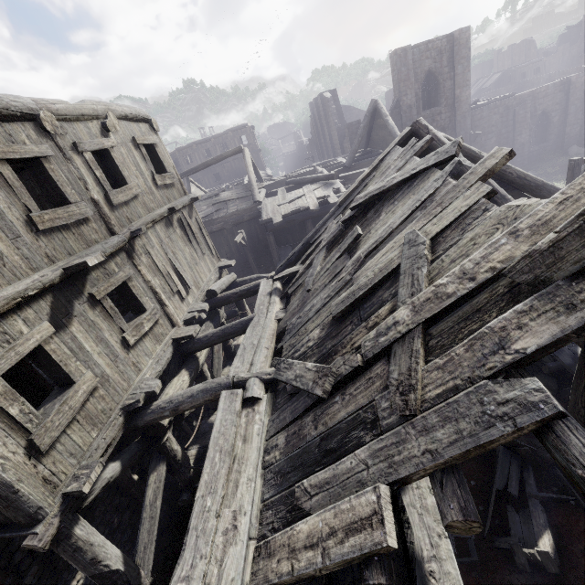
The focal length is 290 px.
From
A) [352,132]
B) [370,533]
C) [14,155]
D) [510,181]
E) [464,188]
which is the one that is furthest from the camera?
[352,132]

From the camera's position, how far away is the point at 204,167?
20.7 m

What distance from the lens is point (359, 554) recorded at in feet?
6.76

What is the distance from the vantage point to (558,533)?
614cm

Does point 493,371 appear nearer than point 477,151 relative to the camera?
Yes

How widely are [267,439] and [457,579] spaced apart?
2.50 metres

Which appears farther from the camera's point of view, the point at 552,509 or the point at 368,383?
the point at 552,509

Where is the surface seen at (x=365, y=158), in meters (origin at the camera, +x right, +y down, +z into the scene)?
(5.14, -9.47, 20.69)

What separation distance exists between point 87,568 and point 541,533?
839 centimetres

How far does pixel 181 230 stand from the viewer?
979cm

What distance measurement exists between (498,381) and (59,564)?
349 inches

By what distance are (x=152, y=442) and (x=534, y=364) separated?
11698 mm

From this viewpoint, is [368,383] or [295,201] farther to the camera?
[295,201]

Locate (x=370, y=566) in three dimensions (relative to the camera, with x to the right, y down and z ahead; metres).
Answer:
(0.56, 1.97, 2.10)

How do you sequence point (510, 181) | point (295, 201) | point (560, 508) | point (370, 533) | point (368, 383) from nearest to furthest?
point (370, 533) → point (368, 383) → point (560, 508) → point (510, 181) → point (295, 201)

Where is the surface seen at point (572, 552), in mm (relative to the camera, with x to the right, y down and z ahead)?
(5586, 5185, 5832)

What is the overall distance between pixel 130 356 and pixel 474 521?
650cm

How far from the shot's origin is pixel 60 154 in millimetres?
6070

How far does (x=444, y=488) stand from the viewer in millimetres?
1984

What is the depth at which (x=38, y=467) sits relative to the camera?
423 cm

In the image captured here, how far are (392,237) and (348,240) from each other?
1.26 meters

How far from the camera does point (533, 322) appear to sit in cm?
205

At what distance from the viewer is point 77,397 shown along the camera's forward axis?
496 cm
